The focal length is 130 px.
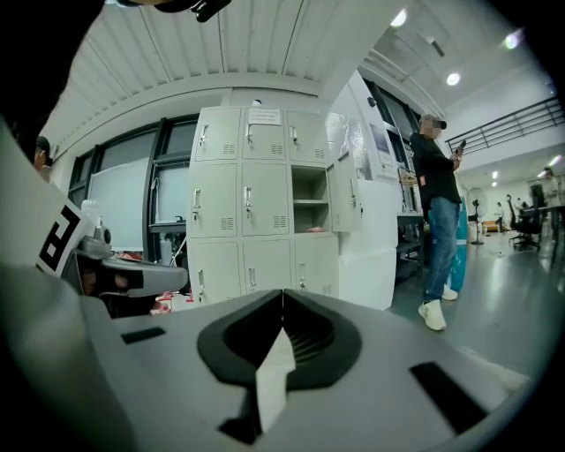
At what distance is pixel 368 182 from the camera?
2.709ft

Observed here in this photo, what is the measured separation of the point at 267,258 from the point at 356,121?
4.681 feet

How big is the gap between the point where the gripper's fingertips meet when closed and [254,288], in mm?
691

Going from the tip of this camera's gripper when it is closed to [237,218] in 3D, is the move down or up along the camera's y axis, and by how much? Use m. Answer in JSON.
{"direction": "up", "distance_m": 0.082}

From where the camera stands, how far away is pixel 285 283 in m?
0.739

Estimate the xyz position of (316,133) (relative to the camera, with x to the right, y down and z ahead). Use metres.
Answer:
(0.237, -0.637, 0.824)

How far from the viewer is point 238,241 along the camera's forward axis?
2.298 ft

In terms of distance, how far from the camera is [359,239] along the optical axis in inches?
30.76

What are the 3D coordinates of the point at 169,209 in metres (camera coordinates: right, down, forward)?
(-1.338, -0.166, 1.285)

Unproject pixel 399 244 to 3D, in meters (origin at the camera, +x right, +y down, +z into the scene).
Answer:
(1.500, 0.273, 1.387)

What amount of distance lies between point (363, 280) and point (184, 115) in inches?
105.37

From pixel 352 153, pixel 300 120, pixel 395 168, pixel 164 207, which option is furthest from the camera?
pixel 395 168

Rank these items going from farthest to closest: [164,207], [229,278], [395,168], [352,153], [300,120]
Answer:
[395,168]
[164,207]
[300,120]
[229,278]
[352,153]

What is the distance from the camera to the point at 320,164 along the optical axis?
817mm

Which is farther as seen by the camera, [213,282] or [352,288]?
[352,288]

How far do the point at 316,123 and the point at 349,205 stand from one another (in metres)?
0.677

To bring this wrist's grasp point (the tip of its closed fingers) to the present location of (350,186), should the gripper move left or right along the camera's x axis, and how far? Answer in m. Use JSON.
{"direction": "right", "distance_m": 0.354}

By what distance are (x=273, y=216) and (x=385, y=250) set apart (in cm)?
84.0

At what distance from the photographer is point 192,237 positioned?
25.52 inches

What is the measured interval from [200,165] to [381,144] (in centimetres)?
228.1

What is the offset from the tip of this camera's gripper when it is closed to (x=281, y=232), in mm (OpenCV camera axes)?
(-3, -3, 641)

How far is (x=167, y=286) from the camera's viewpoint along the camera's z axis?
115mm

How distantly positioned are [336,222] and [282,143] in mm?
594

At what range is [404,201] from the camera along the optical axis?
1.594 metres

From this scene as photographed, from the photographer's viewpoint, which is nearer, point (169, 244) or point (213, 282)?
point (213, 282)

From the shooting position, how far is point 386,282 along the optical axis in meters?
0.818

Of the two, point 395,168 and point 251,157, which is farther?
point 395,168
